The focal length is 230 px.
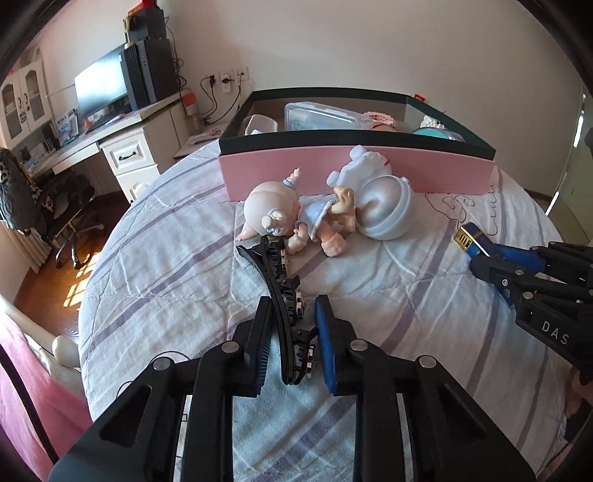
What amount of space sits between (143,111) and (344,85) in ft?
3.49

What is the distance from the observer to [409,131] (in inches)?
12.38

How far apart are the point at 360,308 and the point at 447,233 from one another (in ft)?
0.35

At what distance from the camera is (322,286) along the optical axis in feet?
0.43

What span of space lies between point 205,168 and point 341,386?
0.25m

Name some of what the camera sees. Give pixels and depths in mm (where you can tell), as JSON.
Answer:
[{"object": "desk", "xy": [122, 136], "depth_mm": 720}, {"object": "black hair clip", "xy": [284, 296], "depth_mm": 120}, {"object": "monitor", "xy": [102, 86]}]

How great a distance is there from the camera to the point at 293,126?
218mm

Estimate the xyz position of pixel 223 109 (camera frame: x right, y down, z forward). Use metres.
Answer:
(-0.406, -0.809, 1.152)

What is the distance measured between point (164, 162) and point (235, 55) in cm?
72.3

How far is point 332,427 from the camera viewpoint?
7.7 cm

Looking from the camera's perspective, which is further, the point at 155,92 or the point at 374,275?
the point at 155,92

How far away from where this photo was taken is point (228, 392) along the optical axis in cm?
6.0

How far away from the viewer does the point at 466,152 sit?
160mm

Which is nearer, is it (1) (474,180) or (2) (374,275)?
(2) (374,275)

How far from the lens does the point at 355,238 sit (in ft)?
0.52

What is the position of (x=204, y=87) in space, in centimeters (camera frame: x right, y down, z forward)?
(-51.1, -91.9, 103.7)

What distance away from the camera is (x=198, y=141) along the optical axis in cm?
104.2

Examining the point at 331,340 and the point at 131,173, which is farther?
the point at 131,173
